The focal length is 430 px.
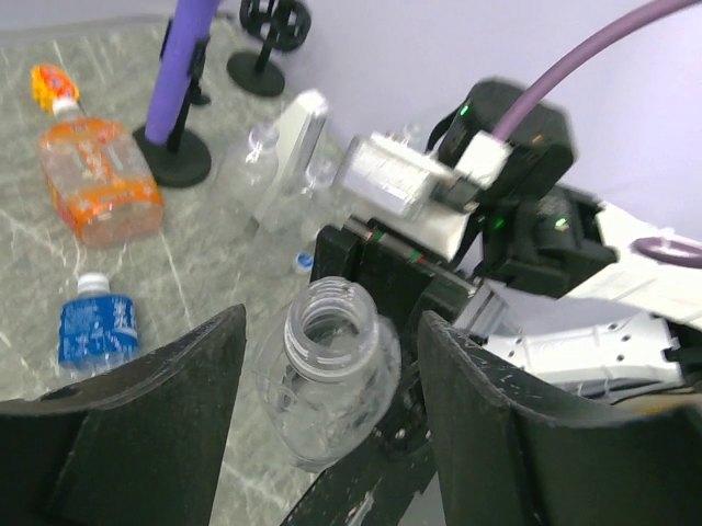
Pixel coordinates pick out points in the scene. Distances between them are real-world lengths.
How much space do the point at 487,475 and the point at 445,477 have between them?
34 mm

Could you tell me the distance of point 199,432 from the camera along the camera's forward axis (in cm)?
10.3

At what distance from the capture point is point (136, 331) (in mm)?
459

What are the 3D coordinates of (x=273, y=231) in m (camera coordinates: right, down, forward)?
(-0.114, -0.051, 0.646)

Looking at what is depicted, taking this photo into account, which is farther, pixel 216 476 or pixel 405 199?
pixel 405 199

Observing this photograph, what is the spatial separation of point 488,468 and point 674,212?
0.68 meters

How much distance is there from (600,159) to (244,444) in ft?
2.01

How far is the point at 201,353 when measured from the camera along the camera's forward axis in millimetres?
104

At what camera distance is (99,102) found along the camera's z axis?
611 millimetres

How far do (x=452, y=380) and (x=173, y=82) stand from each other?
0.48 meters

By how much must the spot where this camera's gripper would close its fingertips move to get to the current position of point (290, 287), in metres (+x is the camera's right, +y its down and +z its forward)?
(-0.080, 0.014, 0.475)

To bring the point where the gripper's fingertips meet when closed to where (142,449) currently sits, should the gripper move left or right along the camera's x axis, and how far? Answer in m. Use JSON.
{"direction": "left", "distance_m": 0.031}

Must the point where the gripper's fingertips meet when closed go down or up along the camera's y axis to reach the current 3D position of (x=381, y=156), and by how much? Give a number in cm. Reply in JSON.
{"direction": "up", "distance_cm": 6.5}

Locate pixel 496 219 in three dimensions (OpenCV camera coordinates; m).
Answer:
(0.103, -0.033, 0.302)

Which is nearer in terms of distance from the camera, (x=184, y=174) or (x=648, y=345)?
(x=648, y=345)

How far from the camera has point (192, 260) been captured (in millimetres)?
571

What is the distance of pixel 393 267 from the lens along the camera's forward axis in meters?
0.23

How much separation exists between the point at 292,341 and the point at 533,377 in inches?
3.04

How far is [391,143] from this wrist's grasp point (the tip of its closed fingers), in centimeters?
8.2

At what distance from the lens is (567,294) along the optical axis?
1.058ft

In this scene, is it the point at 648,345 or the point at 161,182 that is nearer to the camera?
the point at 648,345

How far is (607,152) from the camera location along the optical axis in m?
0.60

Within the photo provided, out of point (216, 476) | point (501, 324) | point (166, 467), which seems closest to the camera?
point (166, 467)

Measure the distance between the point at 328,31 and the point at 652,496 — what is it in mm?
847

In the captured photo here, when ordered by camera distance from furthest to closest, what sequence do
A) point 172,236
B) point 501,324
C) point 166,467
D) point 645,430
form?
point 501,324
point 172,236
point 166,467
point 645,430

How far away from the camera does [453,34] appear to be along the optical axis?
2.109 feet

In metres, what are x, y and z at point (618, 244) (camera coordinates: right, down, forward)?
(0.194, -0.015, 0.308)
